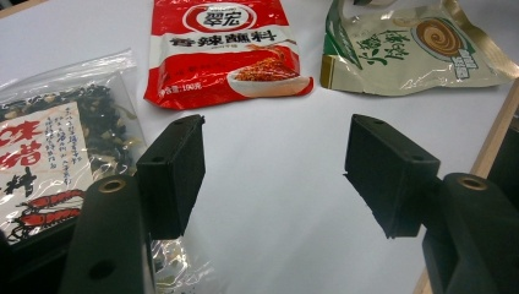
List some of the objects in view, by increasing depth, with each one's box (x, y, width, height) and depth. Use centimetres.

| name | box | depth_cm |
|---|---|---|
| clear plastic food bag | [152, 238, 72, 56] | 14.6 |
| clear plastic food bag | [0, 50, 146, 194] | 19.6 |
| red seasoning packet | [144, 0, 169, 110] | 25.4 |
| green food pouch | [321, 0, 198, 96] | 26.5 |

